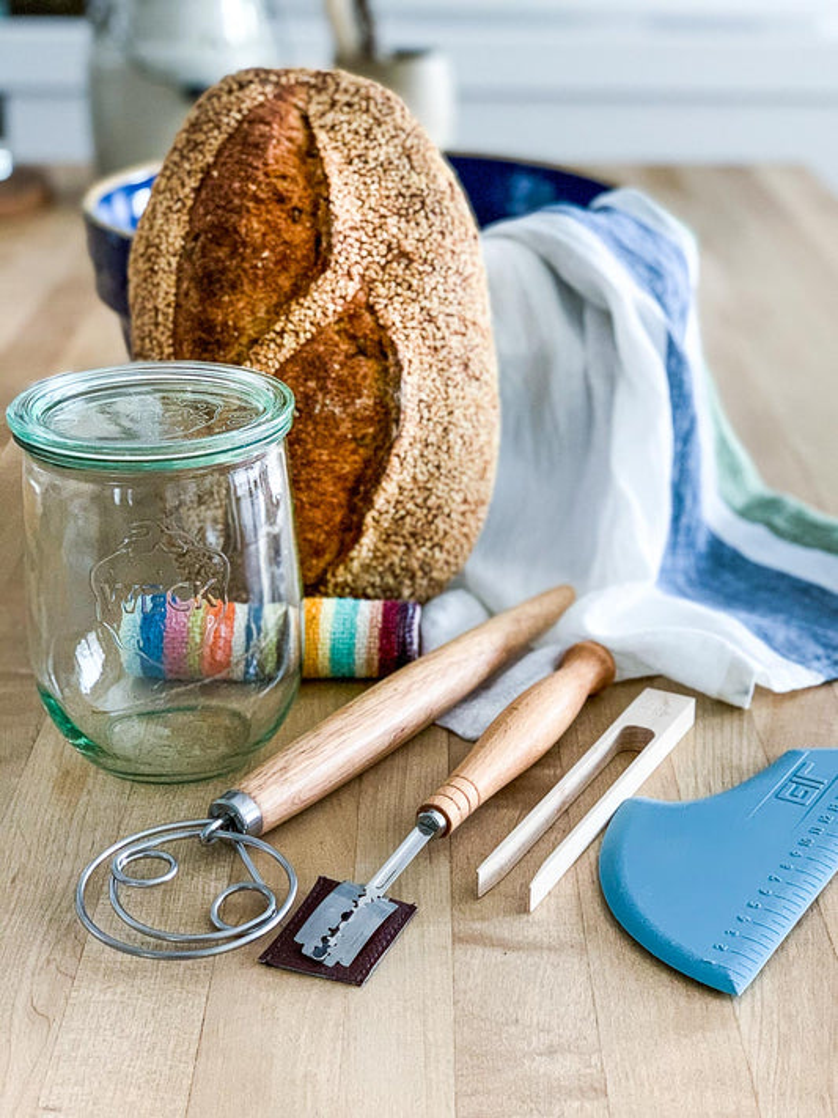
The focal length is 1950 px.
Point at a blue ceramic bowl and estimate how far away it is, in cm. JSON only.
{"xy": [474, 175], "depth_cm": 113.8}
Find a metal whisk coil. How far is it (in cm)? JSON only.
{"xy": [170, 862], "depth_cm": 70.9}
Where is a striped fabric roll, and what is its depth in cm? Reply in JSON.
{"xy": [261, 636], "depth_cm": 75.3}
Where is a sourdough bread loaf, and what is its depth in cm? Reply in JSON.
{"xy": [332, 315], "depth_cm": 82.3}
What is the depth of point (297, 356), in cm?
82.5
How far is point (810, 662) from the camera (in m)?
0.856
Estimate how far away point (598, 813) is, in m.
0.733
